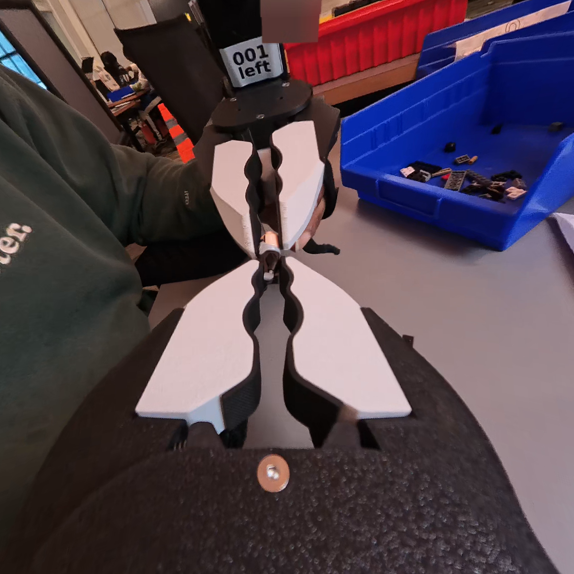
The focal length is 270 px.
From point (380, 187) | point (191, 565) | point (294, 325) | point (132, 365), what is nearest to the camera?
point (191, 565)

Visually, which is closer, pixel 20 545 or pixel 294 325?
pixel 20 545

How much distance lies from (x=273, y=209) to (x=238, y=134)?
57mm

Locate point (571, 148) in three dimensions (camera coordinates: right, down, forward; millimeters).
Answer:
(191, -94, 194)

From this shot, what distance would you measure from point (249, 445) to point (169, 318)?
0.150m

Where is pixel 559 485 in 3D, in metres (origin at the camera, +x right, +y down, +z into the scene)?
(0.139, 0.102, 0.152)

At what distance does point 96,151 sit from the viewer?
1.003 ft

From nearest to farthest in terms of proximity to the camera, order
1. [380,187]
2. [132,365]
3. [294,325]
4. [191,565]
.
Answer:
[191,565] → [132,365] → [294,325] → [380,187]

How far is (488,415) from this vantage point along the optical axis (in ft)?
0.590

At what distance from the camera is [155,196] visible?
0.340m

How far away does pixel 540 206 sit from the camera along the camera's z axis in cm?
23.8

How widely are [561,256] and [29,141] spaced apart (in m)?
0.491

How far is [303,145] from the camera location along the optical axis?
0.523 feet

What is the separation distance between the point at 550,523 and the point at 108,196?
0.442 meters

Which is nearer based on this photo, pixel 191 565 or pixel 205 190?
pixel 191 565

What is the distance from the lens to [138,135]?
4096 millimetres

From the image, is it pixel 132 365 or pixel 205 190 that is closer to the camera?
pixel 132 365

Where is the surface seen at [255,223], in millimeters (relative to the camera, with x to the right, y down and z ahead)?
(-17, -33, 142)

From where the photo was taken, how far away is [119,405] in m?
0.064

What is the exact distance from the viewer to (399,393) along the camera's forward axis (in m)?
0.070

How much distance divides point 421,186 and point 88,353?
0.342 metres

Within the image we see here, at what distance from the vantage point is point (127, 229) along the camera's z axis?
1.162ft

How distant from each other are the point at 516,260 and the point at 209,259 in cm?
31.5
